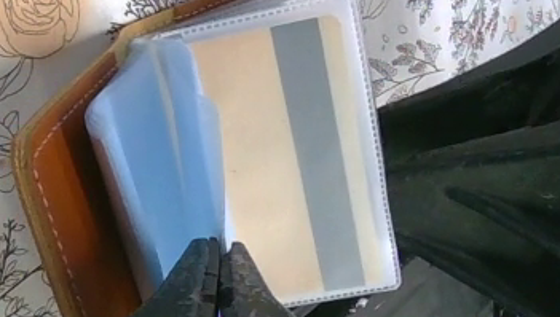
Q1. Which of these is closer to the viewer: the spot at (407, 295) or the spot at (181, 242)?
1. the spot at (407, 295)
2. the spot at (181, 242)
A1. 2.

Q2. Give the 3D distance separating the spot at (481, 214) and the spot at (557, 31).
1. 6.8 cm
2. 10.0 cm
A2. 1.

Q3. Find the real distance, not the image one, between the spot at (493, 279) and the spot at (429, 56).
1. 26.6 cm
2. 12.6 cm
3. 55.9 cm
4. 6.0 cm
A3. 2.

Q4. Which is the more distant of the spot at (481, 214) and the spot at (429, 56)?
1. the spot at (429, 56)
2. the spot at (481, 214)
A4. 1.

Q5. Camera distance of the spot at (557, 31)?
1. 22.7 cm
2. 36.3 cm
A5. 1.

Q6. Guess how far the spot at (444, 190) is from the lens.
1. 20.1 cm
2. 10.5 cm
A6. 1.

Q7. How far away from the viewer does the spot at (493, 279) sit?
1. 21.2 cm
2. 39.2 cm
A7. 1.

